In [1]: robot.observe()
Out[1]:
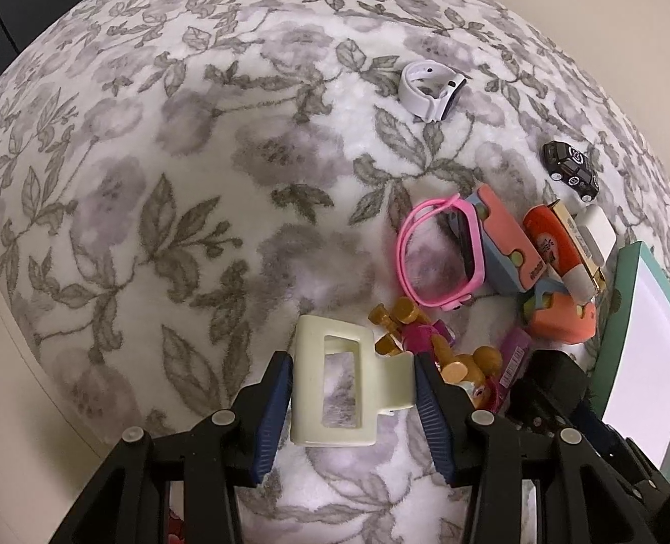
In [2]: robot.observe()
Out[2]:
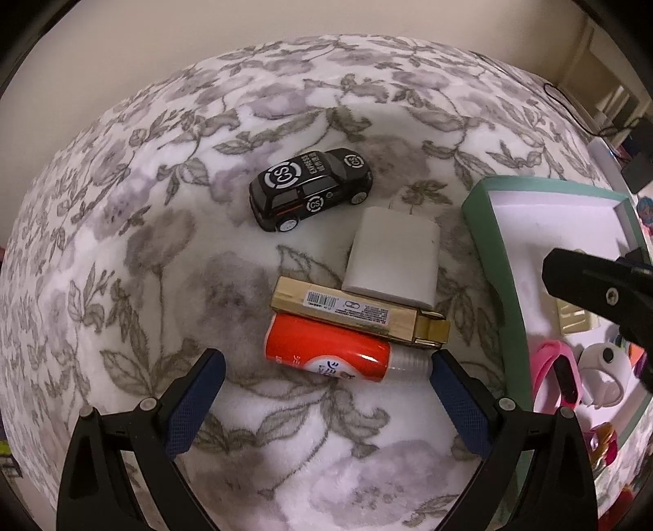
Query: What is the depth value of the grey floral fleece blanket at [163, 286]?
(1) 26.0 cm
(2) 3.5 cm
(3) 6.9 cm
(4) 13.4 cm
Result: (4) 13.4 cm
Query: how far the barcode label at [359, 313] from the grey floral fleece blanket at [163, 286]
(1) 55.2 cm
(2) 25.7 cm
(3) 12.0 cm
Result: (3) 12.0 cm
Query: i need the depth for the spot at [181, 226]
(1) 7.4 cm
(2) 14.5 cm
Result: (2) 14.5 cm
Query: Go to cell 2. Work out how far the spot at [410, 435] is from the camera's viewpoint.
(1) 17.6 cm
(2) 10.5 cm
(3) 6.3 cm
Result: (2) 10.5 cm
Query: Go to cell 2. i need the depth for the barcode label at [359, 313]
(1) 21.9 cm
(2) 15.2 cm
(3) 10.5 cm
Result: (3) 10.5 cm
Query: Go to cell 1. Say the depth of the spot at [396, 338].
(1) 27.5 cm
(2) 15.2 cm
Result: (2) 15.2 cm
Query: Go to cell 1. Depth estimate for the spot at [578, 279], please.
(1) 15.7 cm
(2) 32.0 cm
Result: (1) 15.7 cm
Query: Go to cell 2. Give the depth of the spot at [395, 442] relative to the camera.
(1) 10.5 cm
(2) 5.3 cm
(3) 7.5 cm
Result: (1) 10.5 cm
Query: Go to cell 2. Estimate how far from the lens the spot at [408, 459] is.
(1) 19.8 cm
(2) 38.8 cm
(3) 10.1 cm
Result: (3) 10.1 cm
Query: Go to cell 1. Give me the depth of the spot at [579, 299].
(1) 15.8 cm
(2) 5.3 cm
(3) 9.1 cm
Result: (1) 15.8 cm
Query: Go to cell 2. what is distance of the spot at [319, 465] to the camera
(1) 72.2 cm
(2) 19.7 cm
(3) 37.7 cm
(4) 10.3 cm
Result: (4) 10.3 cm
